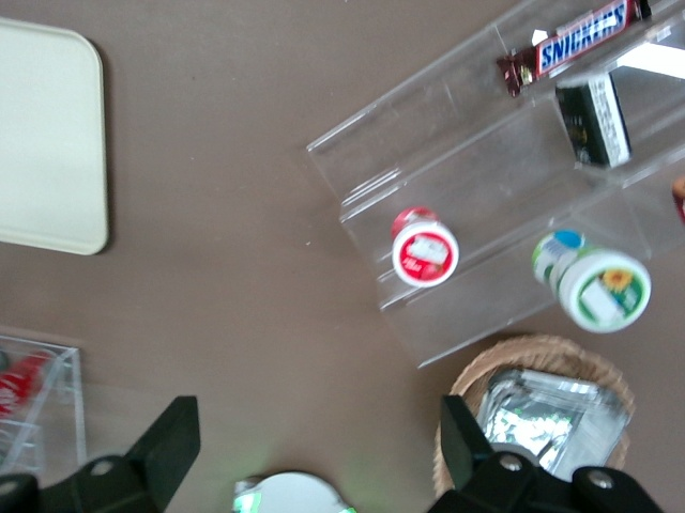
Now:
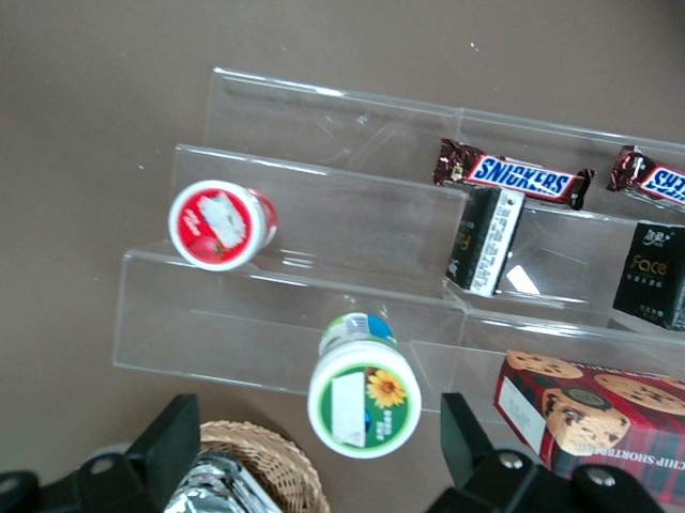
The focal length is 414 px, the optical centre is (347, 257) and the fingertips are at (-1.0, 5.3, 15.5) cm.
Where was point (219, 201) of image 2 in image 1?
[418, 242]
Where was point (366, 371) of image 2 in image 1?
[597, 279]
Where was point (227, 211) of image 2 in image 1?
[426, 243]
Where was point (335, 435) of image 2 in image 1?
[602, 324]
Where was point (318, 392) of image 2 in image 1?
[576, 308]
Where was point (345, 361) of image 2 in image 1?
[579, 282]
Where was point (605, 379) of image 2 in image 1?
out of view
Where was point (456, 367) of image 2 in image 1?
[637, 220]
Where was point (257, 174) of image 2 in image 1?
[400, 198]
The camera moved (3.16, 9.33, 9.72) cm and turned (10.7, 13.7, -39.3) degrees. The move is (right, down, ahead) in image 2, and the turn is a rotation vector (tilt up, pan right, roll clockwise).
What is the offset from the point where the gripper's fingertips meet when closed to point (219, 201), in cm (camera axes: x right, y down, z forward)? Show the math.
Same point in image 1: (418, 242)
Lens distortion: small
Corrected for the turn = (418, 242) rotated by (-10.7, -13.7, 39.3) degrees = (293, 330)
Disparity in y = 330 − 201 = 129 px
Pixels from centre = 330 − 257 = 73 px
Depth = (focal length × move down − pixels from centre × move ahead) ÷ disparity = (414 × 9.33 − 73 × 9.72) ÷ 129 = (3862.62 − 709.56) ÷ 129 = 3153.06 ÷ 129 = 24.4 cm
Right of the camera = (x − centre x) × depth ÷ focal length = (219 − 347) × 24.4 ÷ 414 = -7.5 cm
Down from the camera = (y − centre y) × depth ÷ focal length = (201 − 257) × 24.4 ÷ 414 = -3.3 cm
Offset = (right, down, depth) − fingertips = (-7.5, -3.3, 24.4) − (-1.0, 5.3, 15.5) = (-6.5, -8.6, 8.9) cm
Between the fingers? no
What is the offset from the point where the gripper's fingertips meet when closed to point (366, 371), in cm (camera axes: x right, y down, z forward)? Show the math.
Same point in image 1: (597, 279)
Lens distortion: small
Corrected for the turn = (597, 279) rotated by (-10.7, -13.7, 39.3) degrees = (403, 465)
Disparity in y = 465 − 371 = 94 px
Pixels from centre = 465 − 257 = 208 px
Depth = (focal length × move down − pixels from centre × move ahead) ÷ disparity = (414 × 9.33 − 208 × 9.72) ÷ 94 = (3862.62 − 2021.76) ÷ 94 = 1840.86 ÷ 94 = 19.6 cm
Right of the camera = (x − centre x) × depth ÷ focal length = (366 − 347) × 19.6 ÷ 414 = 0.9 cm
Down from the camera = (y − centre y) × depth ÷ focal length = (371 − 257) × 19.6 ÷ 414 = 5.4 cm
Offset = (right, down, depth) − fingertips = (0.9, 5.4, 19.6) − (-1.0, 5.3, 15.5) = (1.9, 0.1, 4.1) cm
Between the fingers? no
